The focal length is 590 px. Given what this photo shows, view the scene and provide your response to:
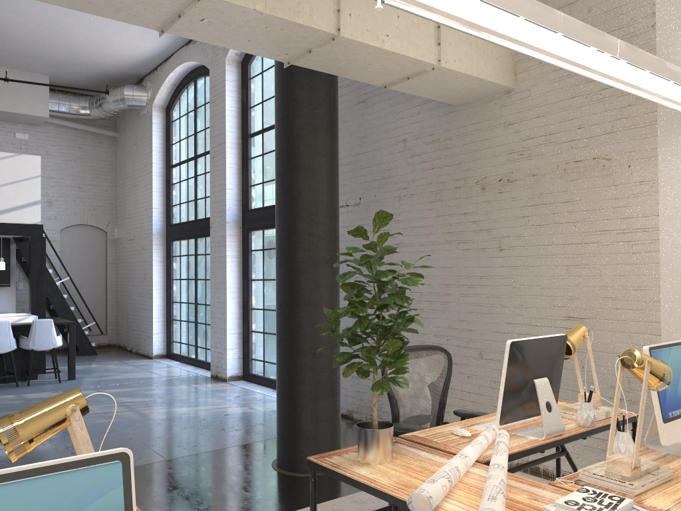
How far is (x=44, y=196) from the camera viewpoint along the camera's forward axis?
12.0 meters

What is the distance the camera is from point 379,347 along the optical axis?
2519mm

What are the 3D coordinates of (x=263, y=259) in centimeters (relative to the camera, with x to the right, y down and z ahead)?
(-109, -8, 838)

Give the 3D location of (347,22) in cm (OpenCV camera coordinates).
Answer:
(4, -149, 363)

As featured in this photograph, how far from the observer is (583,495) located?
1.82 m

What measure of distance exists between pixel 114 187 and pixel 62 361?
404 cm

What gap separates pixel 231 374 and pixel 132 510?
25.1ft

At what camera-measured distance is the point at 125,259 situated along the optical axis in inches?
484

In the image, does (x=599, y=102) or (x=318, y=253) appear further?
(x=318, y=253)

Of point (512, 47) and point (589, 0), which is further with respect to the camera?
point (589, 0)

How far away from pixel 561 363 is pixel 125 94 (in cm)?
1024

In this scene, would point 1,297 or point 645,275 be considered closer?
point 645,275

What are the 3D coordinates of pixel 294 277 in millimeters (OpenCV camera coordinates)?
(-363, 98, 4633)

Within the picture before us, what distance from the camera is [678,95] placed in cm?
295

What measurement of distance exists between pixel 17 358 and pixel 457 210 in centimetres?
709

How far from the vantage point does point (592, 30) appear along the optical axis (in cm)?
233

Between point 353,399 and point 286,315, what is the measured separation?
6.47ft

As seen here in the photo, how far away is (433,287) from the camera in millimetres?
5336

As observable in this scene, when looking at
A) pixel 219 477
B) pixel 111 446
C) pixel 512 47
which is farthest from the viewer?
pixel 111 446

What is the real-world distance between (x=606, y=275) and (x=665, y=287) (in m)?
0.39

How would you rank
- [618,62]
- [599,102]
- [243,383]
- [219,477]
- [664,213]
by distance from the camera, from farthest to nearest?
[243,383] > [219,477] > [599,102] > [664,213] > [618,62]

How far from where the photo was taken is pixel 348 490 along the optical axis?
4.24m

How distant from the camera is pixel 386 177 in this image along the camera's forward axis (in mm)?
5849
